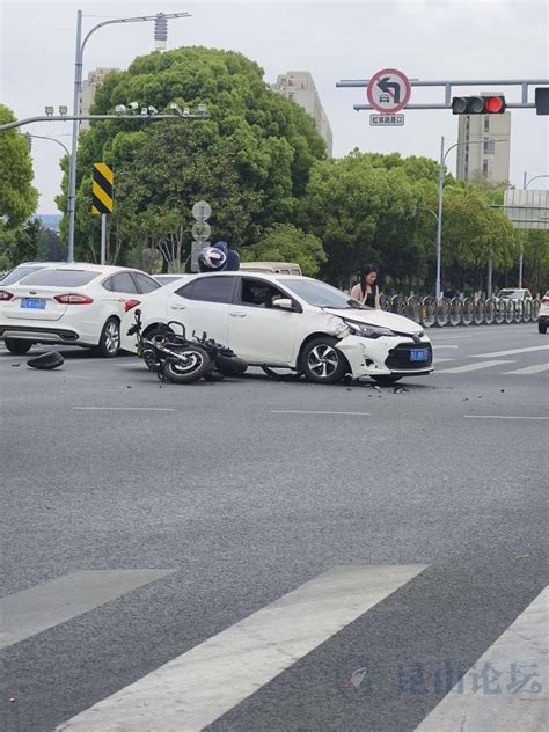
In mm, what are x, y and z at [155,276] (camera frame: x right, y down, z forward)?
(-2173, -1643, 27094)

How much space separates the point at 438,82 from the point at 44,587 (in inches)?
970

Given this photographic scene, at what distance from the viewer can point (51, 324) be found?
22312 mm

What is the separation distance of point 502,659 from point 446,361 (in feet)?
65.0

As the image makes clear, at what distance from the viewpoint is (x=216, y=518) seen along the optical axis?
8164 mm

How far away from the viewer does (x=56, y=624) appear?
5660mm

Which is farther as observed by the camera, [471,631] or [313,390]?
[313,390]

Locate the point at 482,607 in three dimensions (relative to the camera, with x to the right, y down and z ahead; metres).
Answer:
(0.83, 0.97, 5.93)

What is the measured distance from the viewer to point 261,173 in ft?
215

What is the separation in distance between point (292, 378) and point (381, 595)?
522 inches

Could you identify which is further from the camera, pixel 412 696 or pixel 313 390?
pixel 313 390

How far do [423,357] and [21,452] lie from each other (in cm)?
828

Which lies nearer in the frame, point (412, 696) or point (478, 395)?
point (412, 696)

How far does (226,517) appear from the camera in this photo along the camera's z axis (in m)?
8.20

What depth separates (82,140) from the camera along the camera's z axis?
240 feet

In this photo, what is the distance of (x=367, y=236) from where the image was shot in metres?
77.8

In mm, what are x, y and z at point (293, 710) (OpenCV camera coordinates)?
(58, 1051, 4516)

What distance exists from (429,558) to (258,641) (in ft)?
6.02

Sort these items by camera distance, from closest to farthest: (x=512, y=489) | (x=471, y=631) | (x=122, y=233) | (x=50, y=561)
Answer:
1. (x=471, y=631)
2. (x=50, y=561)
3. (x=512, y=489)
4. (x=122, y=233)

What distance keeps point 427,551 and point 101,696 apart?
9.40ft

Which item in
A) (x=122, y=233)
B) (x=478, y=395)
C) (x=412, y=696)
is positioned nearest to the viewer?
(x=412, y=696)

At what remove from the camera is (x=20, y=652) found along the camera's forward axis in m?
5.23

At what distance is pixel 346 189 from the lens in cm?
7588
